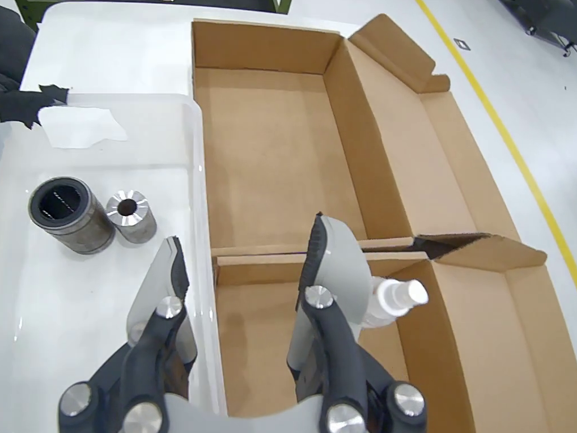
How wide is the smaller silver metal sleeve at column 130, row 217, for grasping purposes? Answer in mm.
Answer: 36 mm
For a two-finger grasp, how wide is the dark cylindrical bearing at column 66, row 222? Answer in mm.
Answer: 52 mm
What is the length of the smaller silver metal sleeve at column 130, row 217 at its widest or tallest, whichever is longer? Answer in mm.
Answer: 58 mm
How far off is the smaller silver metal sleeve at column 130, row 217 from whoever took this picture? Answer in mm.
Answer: 254 mm
